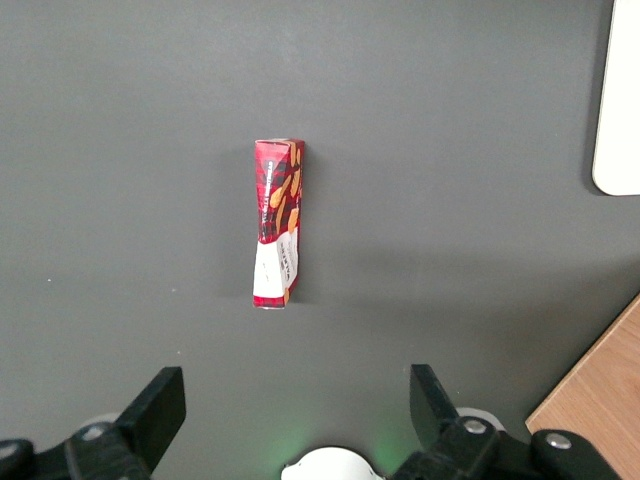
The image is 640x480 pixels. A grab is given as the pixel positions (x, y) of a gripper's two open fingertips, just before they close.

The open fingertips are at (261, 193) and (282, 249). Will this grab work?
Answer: No

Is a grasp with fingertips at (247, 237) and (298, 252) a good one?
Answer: Yes

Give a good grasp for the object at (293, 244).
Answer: [[243, 227], [301, 216]]

